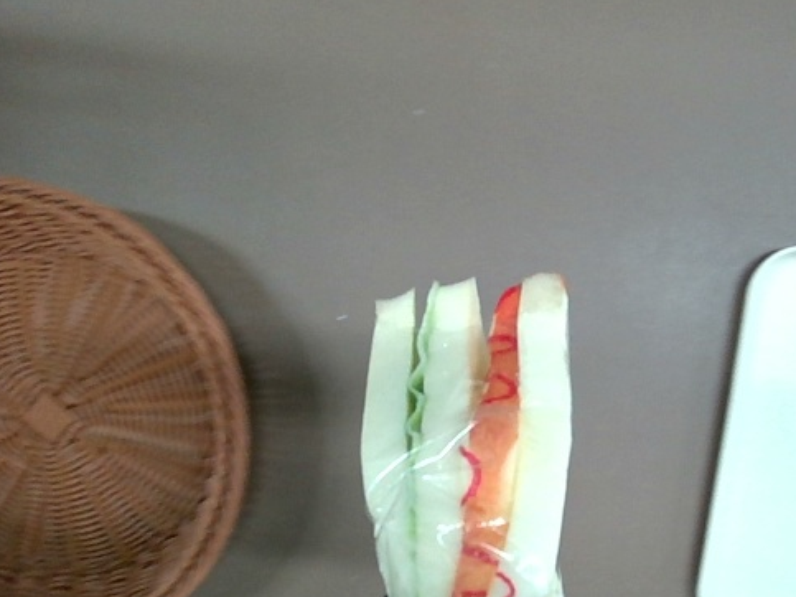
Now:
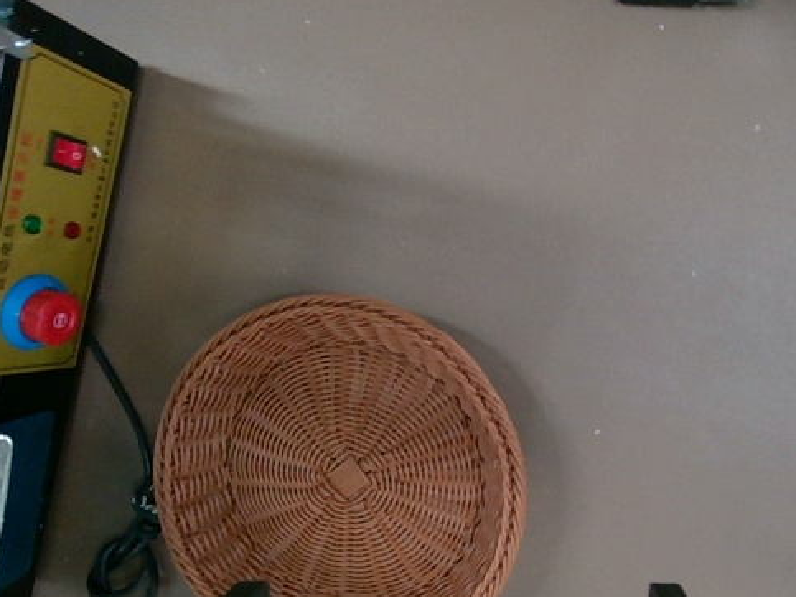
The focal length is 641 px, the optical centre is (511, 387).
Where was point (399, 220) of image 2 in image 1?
[61, 93]
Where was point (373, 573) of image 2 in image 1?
[105, 530]
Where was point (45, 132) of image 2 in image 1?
out of view
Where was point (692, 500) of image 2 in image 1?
hidden
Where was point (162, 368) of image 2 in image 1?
out of view
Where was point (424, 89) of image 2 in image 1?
out of view
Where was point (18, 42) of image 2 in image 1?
out of view
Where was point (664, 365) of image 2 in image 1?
[406, 224]
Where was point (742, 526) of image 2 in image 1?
hidden
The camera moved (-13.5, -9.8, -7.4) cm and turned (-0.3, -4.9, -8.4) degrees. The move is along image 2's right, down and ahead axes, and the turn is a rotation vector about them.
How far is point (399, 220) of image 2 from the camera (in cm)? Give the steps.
Same point in image 1: (61, 93)
Lens distortion: small
Without the rotation = (61, 93) rotated by (0.3, 4.9, 8.4) degrees = (182, 48)
Shift in x = 182 - 399 = -217 px
Pixels from centre = 182 - 511 = -329 px
Depth = (focal length * move right - pixels from centre * move ahead) / shift = (641 * (-13.5) - (-329) * (-7.4)) / (-217) = (-8653.5 - 2434.6) / (-217) = -11088.1 / (-217) = 51.1 cm
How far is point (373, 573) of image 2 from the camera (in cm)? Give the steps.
Same point in image 1: (105, 530)
Lens distortion: small
Without the rotation = (105, 530) rotated by (0.3, 4.9, 8.4) degrees = (163, 466)
Shift in x = 163 - 373 = -210 px
Pixels from centre = 163 - 511 = -348 px
Depth = (focal length * move right - pixels from centre * move ahead) / shift = (641 * (-13.5) - (-348) * (-7.4)) / (-210) = (-8653.5 - 2575.2) / (-210) = -11228.7 / (-210) = 53.5 cm
